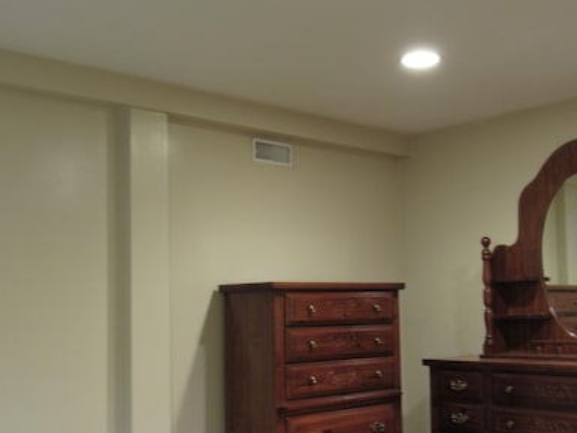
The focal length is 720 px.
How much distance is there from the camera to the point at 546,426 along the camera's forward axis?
11.3ft

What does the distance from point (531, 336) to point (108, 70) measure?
8.65 feet

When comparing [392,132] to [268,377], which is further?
[392,132]

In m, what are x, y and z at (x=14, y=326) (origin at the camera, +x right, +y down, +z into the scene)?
(-1.20, 0.48, 3.15)

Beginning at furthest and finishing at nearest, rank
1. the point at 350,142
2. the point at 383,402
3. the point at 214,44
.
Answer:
the point at 350,142 > the point at 383,402 > the point at 214,44

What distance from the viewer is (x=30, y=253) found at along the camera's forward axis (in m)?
3.24

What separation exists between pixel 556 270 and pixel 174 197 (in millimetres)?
2100

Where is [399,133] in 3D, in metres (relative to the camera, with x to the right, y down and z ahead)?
(0.74, -0.55, 4.79)

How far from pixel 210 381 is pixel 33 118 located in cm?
156

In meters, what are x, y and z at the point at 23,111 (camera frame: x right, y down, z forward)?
(-1.19, -0.47, 3.30)

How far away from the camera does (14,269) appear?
3182mm

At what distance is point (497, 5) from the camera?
2.76 metres

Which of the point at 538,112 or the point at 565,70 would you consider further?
the point at 538,112

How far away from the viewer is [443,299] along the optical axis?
458 centimetres

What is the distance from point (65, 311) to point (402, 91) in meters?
2.05

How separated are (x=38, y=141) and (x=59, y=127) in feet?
0.40

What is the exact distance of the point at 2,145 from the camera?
3221mm

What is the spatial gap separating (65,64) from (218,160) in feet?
3.19

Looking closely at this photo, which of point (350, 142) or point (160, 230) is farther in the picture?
point (350, 142)

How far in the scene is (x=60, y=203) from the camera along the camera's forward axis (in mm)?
3348

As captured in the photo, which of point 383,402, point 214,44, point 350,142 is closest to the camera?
point 214,44

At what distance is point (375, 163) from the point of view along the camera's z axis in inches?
189

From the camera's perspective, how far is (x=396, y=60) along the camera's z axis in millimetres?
3367
